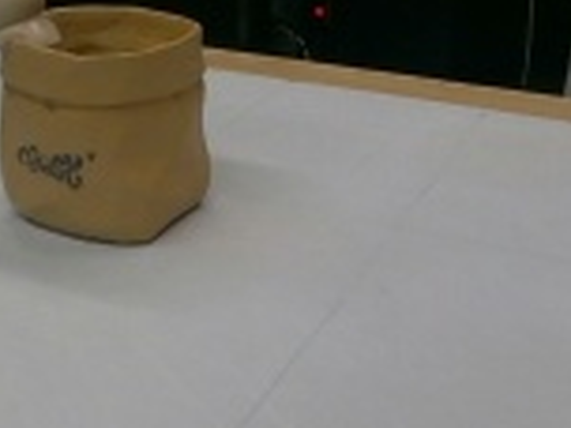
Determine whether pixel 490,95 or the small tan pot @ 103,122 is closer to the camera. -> the small tan pot @ 103,122
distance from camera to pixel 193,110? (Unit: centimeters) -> approximately 31.9cm
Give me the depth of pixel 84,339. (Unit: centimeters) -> approximately 26.5cm
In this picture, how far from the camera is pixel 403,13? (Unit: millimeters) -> approximately 1746mm
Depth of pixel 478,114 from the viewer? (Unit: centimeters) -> approximately 44.8cm
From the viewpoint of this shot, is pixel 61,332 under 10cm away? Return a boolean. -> false
